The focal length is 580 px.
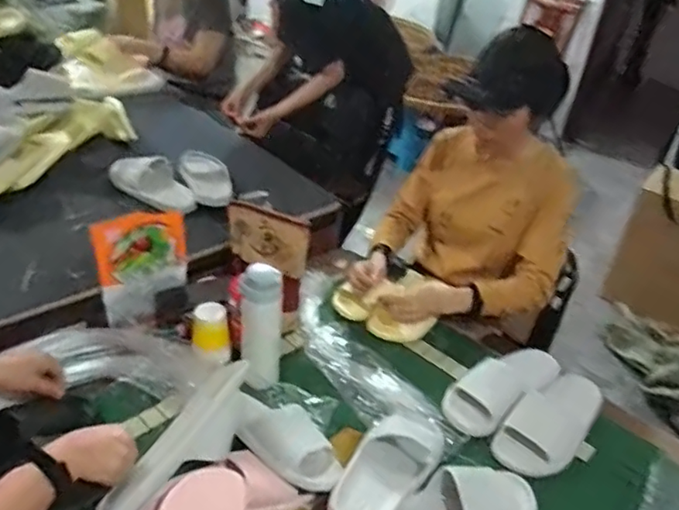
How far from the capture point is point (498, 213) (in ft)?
4.10

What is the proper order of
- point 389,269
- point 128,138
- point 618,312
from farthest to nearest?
point 618,312
point 128,138
point 389,269

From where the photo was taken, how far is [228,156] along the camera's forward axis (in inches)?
61.44

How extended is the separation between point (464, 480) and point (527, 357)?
12.05 inches

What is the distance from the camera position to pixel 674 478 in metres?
0.88

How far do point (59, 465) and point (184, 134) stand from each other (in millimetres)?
1004

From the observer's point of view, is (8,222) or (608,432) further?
(8,222)

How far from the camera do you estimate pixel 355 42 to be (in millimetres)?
1663

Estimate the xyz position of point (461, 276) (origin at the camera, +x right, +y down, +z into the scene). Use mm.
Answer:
(270, 47, 1296)

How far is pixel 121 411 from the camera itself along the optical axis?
0.90 metres

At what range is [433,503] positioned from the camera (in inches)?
31.19

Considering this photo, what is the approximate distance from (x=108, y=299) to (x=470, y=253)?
74.6cm

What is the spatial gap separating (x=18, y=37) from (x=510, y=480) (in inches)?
60.00

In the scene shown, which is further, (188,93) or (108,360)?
(188,93)

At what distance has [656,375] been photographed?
1.72m

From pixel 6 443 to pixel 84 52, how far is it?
1.30 meters

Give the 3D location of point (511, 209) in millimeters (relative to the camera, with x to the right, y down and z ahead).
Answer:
(351, -92, 1191)

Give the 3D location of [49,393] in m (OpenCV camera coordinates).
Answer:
(-0.446, 0.212, 0.896)

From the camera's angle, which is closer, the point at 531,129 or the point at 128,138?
the point at 531,129

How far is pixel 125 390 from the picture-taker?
0.93 metres

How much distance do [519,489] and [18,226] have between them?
3.787 ft

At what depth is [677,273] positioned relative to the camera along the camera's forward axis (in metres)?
1.95

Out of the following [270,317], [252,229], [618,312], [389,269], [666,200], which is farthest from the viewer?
[618,312]
